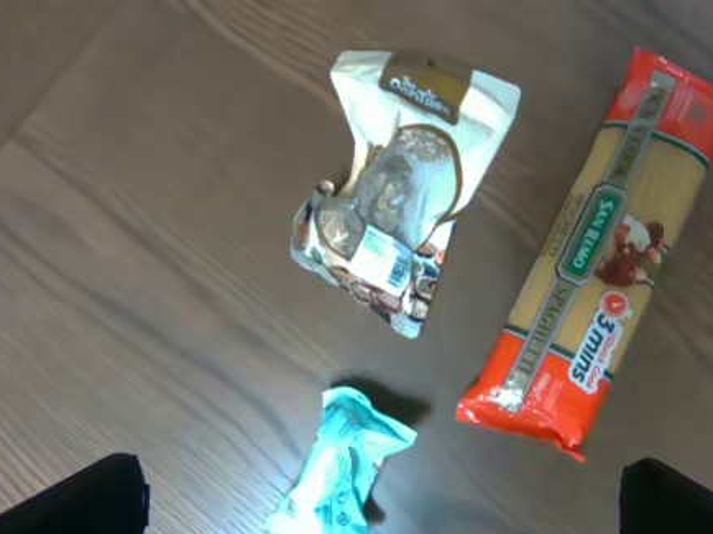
Prompt: In a horizontally mirrored copy of this shot, the teal packet @ x=362, y=436 sits on which side of the red spaghetti packet @ x=536, y=395, left or right?
[A] left
[B] right
Response: B

Prompt: Turn this photo upside down. Is the gripper then to the right or left of the red spaghetti packet @ x=536, y=395?
[A] left
[B] right
Response: B

